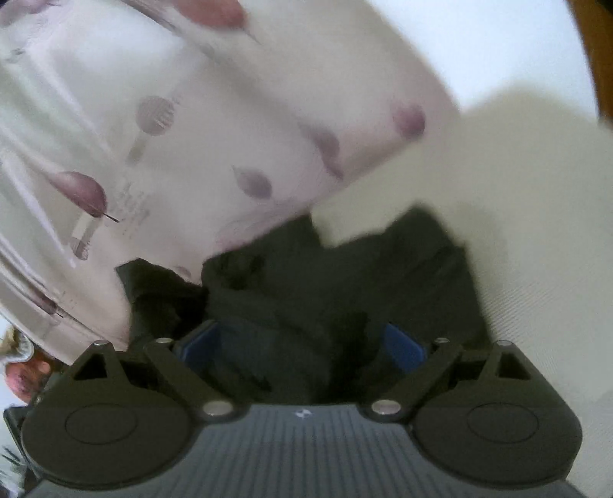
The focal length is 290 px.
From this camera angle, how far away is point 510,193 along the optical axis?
277 mm

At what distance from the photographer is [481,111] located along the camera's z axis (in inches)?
15.78

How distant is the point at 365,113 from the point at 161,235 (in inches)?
18.44

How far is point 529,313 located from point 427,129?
376 millimetres

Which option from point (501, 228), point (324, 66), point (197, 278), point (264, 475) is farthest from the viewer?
point (197, 278)

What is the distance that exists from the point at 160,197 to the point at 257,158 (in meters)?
0.213

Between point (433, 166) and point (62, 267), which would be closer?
point (433, 166)

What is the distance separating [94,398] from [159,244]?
592 mm

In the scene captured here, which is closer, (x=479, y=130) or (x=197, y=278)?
(x=479, y=130)

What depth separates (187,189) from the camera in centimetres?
51.4

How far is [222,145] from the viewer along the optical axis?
46.3 cm

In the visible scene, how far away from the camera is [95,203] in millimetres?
443

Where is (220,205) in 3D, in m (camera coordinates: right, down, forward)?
(-0.173, -0.110, 0.547)

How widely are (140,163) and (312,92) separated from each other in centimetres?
34.2

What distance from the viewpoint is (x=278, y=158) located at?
48.9cm

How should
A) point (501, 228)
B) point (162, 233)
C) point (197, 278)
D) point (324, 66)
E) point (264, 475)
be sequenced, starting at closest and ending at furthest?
point (264, 475), point (501, 228), point (324, 66), point (162, 233), point (197, 278)

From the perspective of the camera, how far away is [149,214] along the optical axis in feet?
1.701

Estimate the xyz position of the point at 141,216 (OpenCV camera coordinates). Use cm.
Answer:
(-33.7, -9.0, 51.1)

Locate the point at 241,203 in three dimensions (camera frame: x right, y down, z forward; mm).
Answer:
(-130, -114, 548)

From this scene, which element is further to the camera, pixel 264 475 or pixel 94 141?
pixel 94 141

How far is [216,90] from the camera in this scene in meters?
0.394

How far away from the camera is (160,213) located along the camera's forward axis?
0.529 metres

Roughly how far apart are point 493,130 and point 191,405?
0.501m
